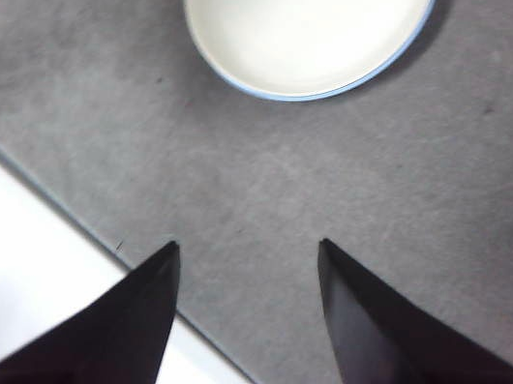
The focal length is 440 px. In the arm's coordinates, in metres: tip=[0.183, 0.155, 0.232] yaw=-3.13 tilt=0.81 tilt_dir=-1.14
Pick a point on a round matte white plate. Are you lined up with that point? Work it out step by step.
Round matte white plate: at (302, 7)
Spot straight below the gripper: (363, 288)
Gap right in the picture ≈ -0.028 m
Gap up in the picture ≈ 0.226 m
Picture right, in the arm's axes = (cos(yaw), sin(yaw)) = (cos(-3.13), sin(-3.13)) = (-1.000, -0.012)
Picture up, in the arm's axes = (-sin(yaw), cos(yaw)) = (0.012, -1.000)
Move = gap right × picture right + gap up × picture up = -0.028 × (-1.000, -0.012) + 0.226 × (0.012, -1.000) = (0.031, -0.226) m
New position = tip + move = (0.183, 0.155) + (0.031, -0.226) = (0.214, -0.071) m
Distance to move = √(0.031² + (-0.226)²) = 0.228 m
Lined up (within 0.02 m)? 0.228 ≥ 0.02, so no
